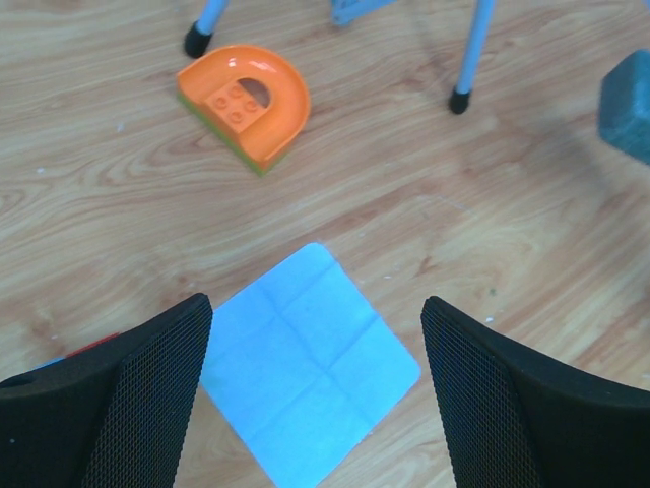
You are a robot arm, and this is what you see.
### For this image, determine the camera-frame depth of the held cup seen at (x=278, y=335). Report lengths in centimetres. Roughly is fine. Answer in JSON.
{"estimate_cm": null}

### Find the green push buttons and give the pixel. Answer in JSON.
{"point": null}

